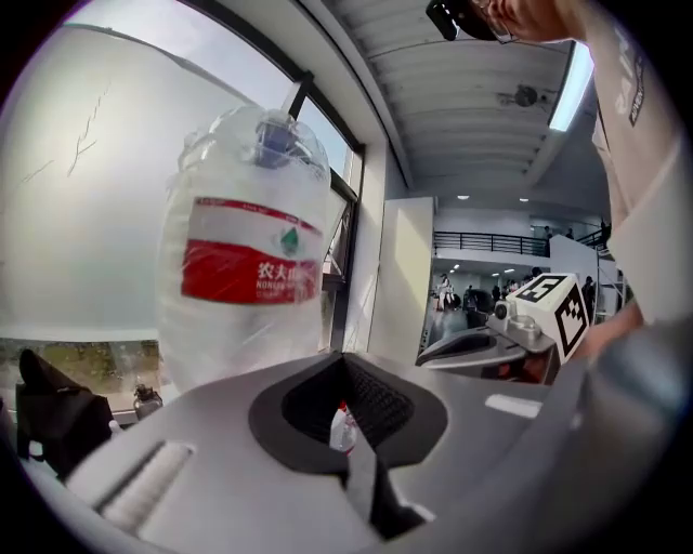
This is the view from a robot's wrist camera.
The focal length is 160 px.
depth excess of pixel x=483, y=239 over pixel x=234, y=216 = 18.5 feet.
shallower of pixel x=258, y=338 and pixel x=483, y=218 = Pixel x=258, y=338.
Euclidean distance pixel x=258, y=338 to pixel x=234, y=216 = 0.4 feet.
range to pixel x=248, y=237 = 0.5 feet.
